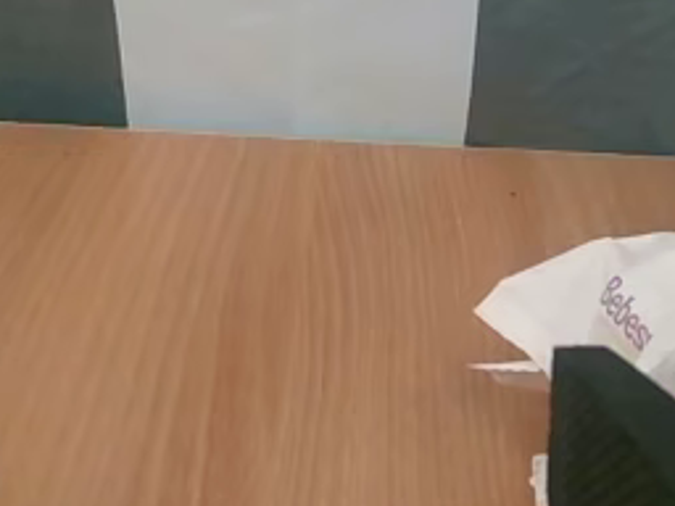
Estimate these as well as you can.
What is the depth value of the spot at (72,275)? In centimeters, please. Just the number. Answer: 36.2
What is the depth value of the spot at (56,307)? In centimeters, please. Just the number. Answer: 34.9
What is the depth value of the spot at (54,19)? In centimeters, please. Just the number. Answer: 42.7
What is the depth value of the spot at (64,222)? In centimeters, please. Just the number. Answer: 38.7
